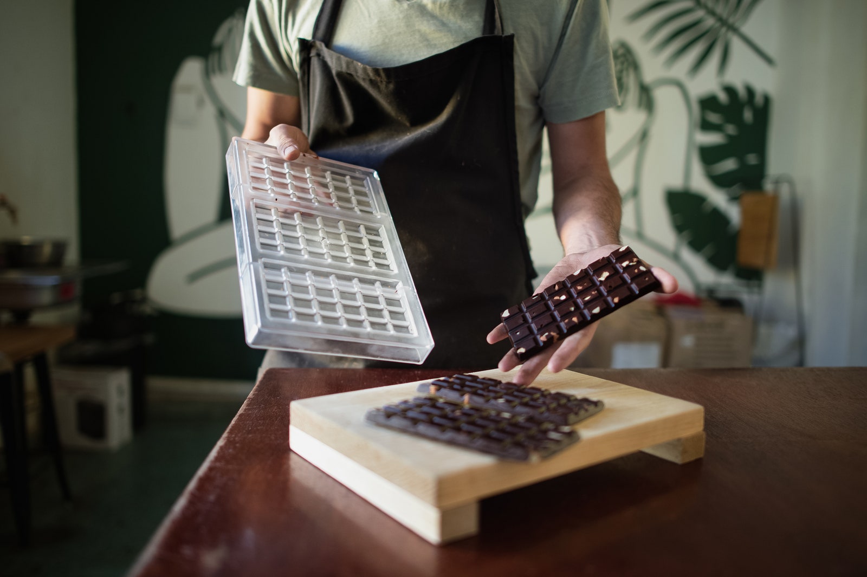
Q: Looking at this picture, how long is the wooden cutting board at (x=469, y=474), in cm? Number only.
A: 35.0
Q: How long is the clear plastic mold at (x=320, y=258), measured along its longest visible side, in cm? Number only.
A: 27.7
Q: will need to grip the clear plastic mold at (x=320, y=258), how wide is it
(Unit: cm) Number only.
A: 17.9
